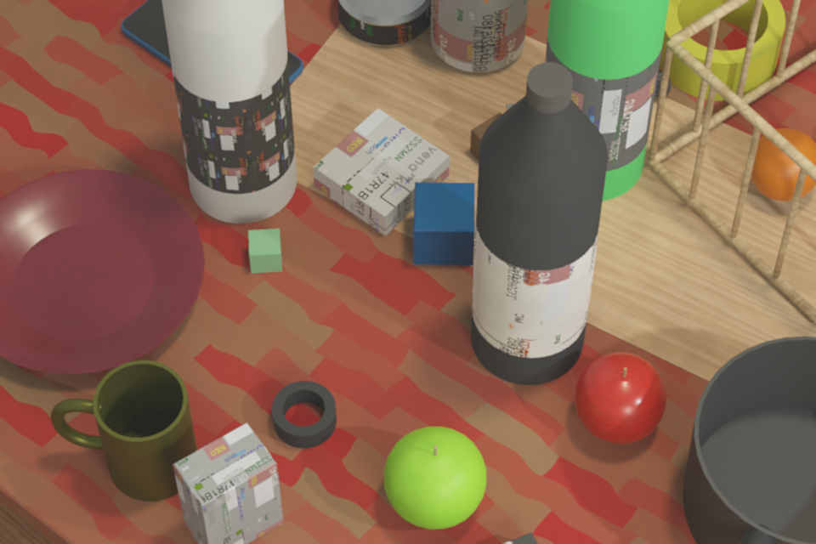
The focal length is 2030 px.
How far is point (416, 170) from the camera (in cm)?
163.7
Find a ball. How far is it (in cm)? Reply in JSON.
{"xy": [780, 169], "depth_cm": 161.0}
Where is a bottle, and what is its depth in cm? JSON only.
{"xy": [536, 232], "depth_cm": 139.0}
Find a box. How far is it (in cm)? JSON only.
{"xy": [229, 490], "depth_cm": 140.4}
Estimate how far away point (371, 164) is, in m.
1.640
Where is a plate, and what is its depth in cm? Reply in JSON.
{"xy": [93, 270], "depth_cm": 161.2}
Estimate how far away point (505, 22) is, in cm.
167.9
